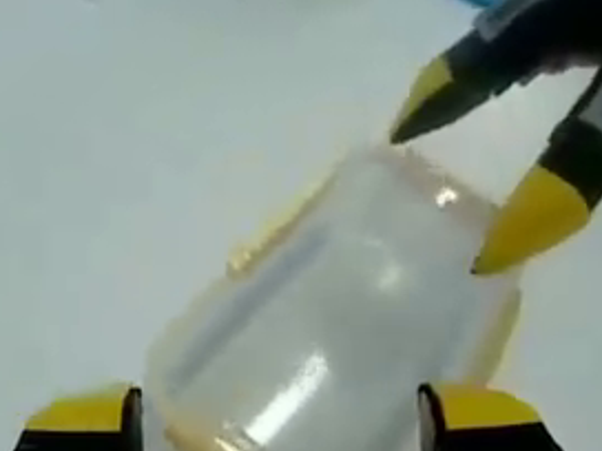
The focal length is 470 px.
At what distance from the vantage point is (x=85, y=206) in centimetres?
25.6

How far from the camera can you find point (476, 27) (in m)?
0.20

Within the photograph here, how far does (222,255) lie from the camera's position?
262 mm

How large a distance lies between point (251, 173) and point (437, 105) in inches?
5.30

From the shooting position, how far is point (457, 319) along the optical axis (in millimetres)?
275

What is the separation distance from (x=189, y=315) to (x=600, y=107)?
0.685 ft

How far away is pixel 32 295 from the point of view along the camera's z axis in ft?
0.71

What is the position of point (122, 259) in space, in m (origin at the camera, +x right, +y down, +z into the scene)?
(-0.096, 0.020, 0.243)

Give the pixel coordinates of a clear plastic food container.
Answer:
(324,334)

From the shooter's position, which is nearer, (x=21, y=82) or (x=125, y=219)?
(x=125, y=219)

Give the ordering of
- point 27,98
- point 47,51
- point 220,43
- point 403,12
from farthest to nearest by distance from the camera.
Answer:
1. point 403,12
2. point 220,43
3. point 47,51
4. point 27,98

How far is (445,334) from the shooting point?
0.27 meters

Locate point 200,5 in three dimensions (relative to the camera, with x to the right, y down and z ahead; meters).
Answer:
(-0.100, -0.216, 0.422)

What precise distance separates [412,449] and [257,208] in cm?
16.8

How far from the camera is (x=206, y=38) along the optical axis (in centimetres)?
38.9

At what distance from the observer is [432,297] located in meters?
0.28

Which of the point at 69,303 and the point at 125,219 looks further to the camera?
the point at 125,219

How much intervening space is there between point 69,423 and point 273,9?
17.75 inches
